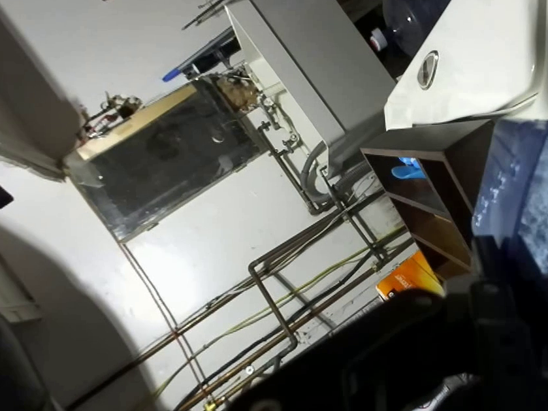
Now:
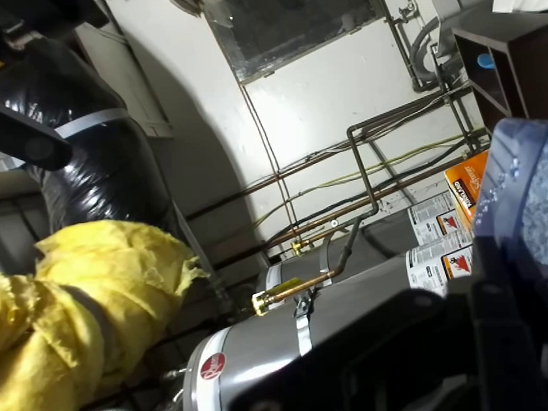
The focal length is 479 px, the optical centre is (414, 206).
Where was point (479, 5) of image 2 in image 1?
[361, 127]
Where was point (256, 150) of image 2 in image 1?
[146, 310]
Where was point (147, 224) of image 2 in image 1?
out of view
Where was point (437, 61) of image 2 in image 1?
[329, 183]
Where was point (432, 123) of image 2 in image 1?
[335, 241]
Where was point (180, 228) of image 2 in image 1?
out of view
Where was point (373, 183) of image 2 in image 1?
[286, 315]
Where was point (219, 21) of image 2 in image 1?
[88, 183]
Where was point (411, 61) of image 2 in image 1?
[303, 187]
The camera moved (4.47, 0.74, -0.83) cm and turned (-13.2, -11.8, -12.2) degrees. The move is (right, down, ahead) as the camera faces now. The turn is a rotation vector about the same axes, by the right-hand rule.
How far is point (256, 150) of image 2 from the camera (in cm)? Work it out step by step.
Match in image 1: (146, 310)
Lens distortion: small
With the camera's turn undone = (146, 310) rotated by (13.2, 11.8, 12.2) degrees = (262, 151)
Shift in x = 262 − 256 = 6 px, too small to triangulate
Depth by eye ≈ 289.2 cm
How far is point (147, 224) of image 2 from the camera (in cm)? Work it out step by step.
Match in image 1: out of view, so can't triangulate
Depth by eye ≈ 200.3 cm
